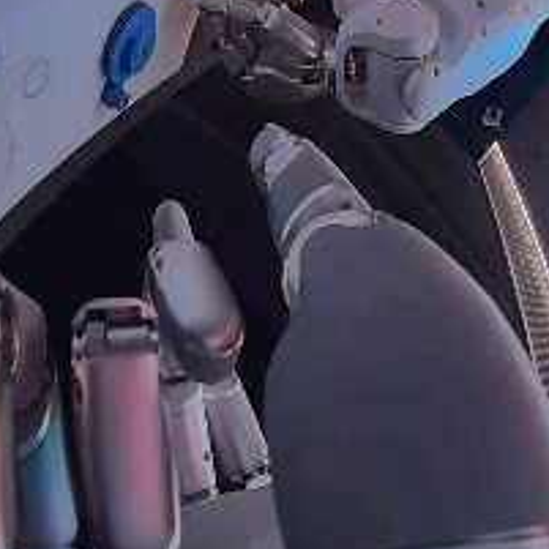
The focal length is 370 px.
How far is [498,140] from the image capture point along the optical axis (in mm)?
2549

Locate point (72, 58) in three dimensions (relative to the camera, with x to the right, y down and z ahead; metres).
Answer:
(-0.142, -0.121, 0.219)

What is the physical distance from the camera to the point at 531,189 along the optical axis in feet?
6.38

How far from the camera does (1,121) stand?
181mm

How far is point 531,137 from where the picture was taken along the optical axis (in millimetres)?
2157

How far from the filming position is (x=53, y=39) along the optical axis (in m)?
0.19

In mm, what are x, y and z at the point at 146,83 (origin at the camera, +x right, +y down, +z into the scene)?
(-139, -166, 365)

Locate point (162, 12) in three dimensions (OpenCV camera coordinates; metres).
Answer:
(-0.105, -0.197, 0.304)

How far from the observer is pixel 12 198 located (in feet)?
0.76

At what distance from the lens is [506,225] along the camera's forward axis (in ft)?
6.29

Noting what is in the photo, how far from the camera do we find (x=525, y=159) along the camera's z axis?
2120mm

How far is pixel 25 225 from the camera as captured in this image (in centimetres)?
28.5
